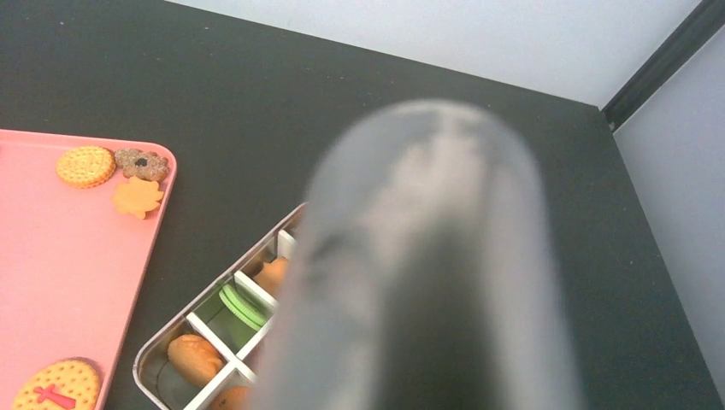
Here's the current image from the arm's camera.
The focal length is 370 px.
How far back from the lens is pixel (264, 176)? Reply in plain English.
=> Roughly 0.388 meters.
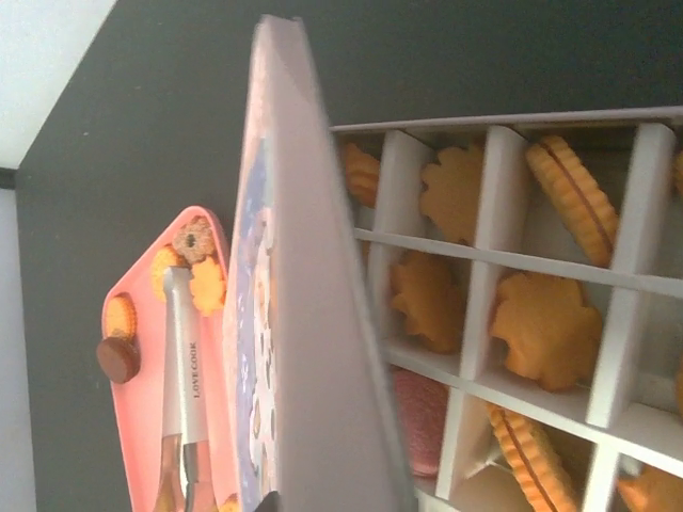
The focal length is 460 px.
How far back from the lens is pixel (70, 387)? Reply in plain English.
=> Roughly 0.546 meters.
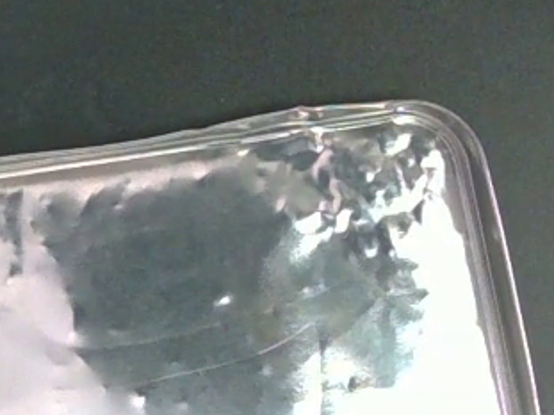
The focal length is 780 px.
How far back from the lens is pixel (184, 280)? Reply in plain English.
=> Roughly 0.233 meters.
